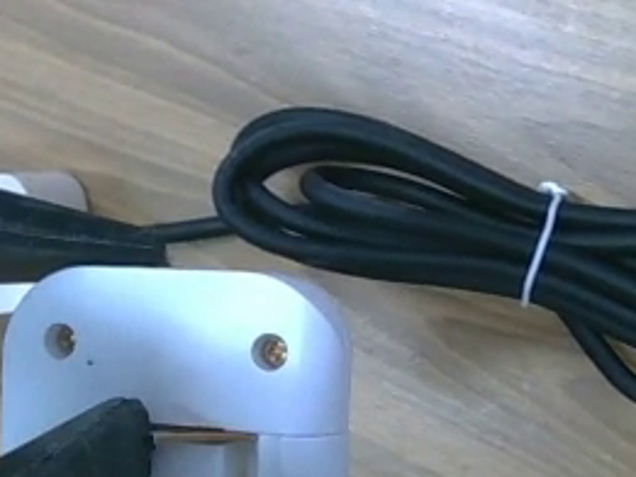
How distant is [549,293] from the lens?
0.836 feet

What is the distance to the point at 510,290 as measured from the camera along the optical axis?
258 mm

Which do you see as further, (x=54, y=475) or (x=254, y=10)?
(x=254, y=10)

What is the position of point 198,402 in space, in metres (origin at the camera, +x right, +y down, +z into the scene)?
(-0.018, 0.025, 0.150)

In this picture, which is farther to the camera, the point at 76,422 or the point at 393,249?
the point at 393,249

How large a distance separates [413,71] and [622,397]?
11.6 centimetres

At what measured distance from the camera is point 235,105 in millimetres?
319

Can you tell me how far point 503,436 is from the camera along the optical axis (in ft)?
0.941

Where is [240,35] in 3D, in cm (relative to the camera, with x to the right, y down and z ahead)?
(-2.4, -6.5, 31.7)

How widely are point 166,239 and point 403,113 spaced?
0.291 feet

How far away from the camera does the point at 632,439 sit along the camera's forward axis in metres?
0.271

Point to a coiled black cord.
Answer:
(522, 247)

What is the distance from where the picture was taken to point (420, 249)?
26.2 centimetres

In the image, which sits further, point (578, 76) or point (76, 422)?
point (578, 76)

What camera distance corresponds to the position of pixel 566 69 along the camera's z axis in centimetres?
27.4

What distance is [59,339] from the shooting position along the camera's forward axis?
0.533 ft

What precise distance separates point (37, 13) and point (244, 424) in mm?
243

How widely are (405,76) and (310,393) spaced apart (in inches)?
6.59
